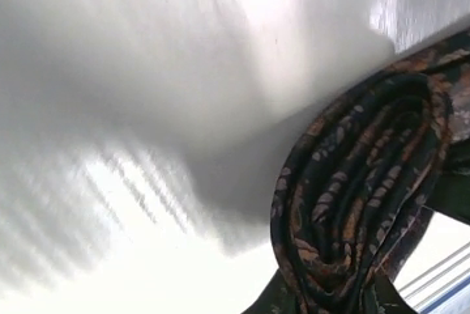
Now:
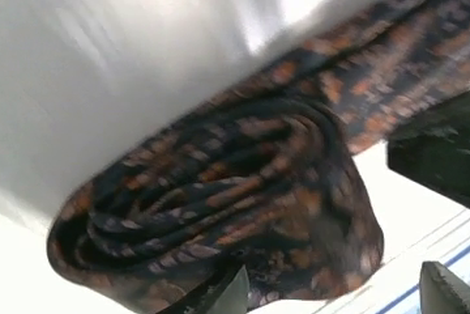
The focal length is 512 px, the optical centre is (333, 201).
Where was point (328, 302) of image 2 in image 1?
hidden
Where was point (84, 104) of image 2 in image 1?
[320, 46]
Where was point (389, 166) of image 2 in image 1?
moved
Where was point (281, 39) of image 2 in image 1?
out of view
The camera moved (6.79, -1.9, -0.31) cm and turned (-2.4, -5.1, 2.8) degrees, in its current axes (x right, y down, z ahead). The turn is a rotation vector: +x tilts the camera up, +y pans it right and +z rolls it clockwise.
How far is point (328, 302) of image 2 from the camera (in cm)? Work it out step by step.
In image 1: hidden, so can't triangulate
Depth by eye ≈ 30.5 cm
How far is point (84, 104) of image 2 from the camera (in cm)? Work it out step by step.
In image 1: (320, 46)
Lens distortion: small
Corrected for the turn = (320, 46) rotated by (2.4, 5.1, -2.8) degrees = (358, 22)
Shift in x = 358 - 84 = 274 px
Pixels from centre = 358 - 333 = 25 px
Depth = (focal length · move right - pixels from centre · move ahead) / shift = (512 · 6.79 - 25 · (-0.31)) / 274 = (3476.48 - (-7.75)) / 274 = 3484.23 / 274 = 12.7 cm
